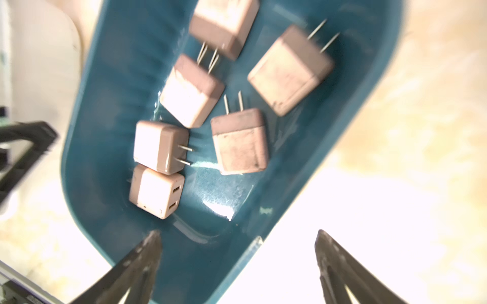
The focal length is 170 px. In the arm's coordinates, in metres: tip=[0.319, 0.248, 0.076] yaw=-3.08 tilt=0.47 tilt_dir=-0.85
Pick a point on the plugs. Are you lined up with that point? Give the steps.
Plugs: at (240, 144)
Where the gripper would land: (260, 204)
Error right in the picture ≈ -0.014 m
Error up in the picture ≈ 0.050 m
Picture right, in the arm's axes = (cos(yaw), sin(yaw)) = (cos(-3.08), sin(-3.08)) = (-0.998, -0.062)
Picture up, in the arm's axes = (-sin(yaw), cos(yaw)) = (0.062, -0.998)
Move = error right × picture right + error up × picture up = -0.014 × (-0.998, -0.062) + 0.050 × (0.062, -0.998) = (0.017, -0.049) m
Target = tip + move = (0.319, 0.248) + (0.017, -0.049) = (0.336, 0.199) m
Distance to move = √(0.017² + (-0.049)²) = 0.052 m
Lined up (within 0.02 m)? 0.052 ≥ 0.02, so no
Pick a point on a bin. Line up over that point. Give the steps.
Bin: at (105, 131)
Where the gripper would land: (260, 204)
Error right in the picture ≈ -0.142 m
Error up in the picture ≈ 0.058 m
Picture right, in the arm's axes = (cos(yaw), sin(yaw)) = (cos(-3.08), sin(-3.08)) = (-0.998, -0.062)
Picture up, in the arm's axes = (-sin(yaw), cos(yaw)) = (0.062, -0.998)
Move = error right × picture right + error up × picture up = -0.142 × (-0.998, -0.062) + 0.058 × (0.062, -0.998) = (0.145, -0.049) m
Target = tip + move = (0.319, 0.248) + (0.145, -0.049) = (0.464, 0.199) m
Distance to move = √(0.145² + (-0.049)²) = 0.153 m
Already lined up (within 0.02 m)? 0.153 ≥ 0.02, so no
